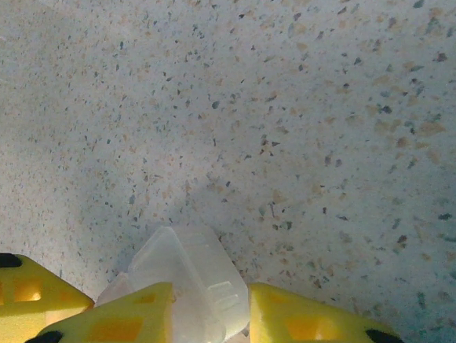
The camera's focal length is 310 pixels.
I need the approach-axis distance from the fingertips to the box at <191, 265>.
0.7cm from the fingertips.

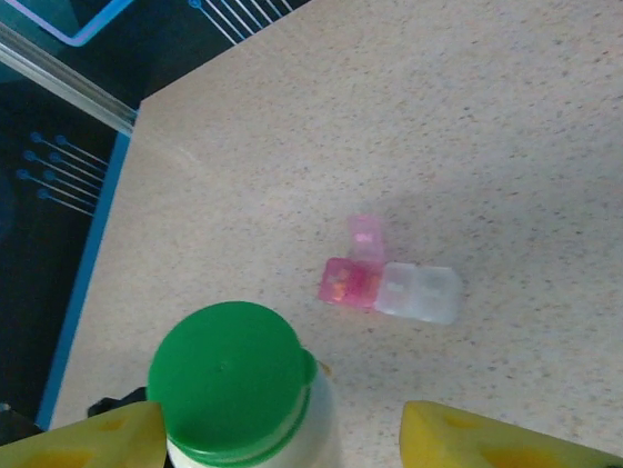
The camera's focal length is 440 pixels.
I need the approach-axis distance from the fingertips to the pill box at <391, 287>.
22.5cm from the fingertips.

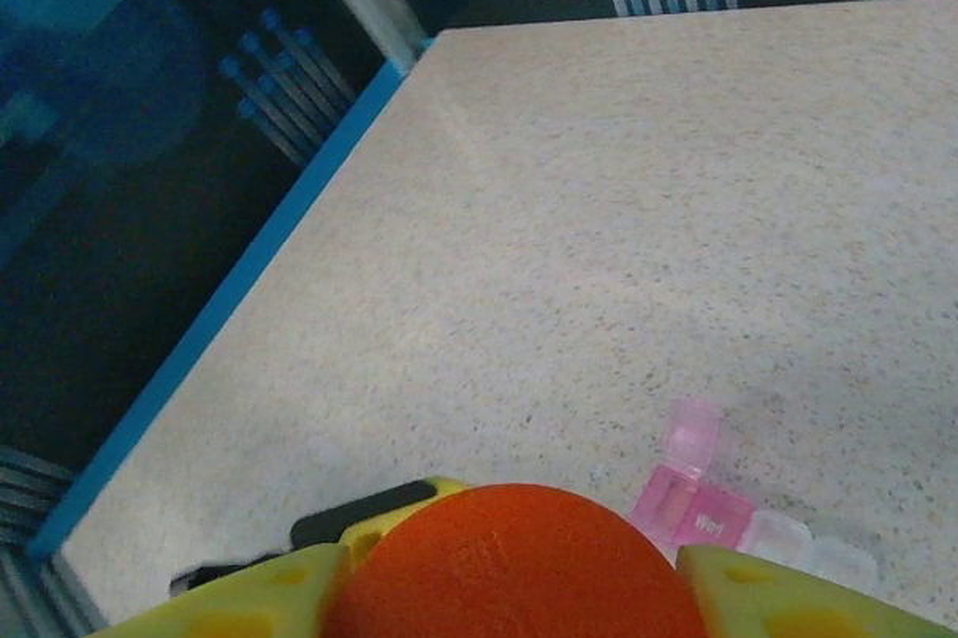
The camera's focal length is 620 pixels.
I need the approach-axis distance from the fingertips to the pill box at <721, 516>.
17.6cm from the fingertips.

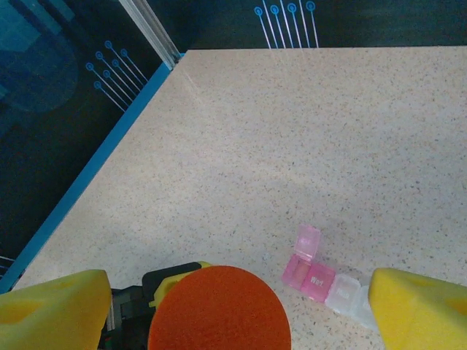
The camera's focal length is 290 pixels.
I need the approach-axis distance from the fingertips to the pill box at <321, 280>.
17.4cm from the fingertips.

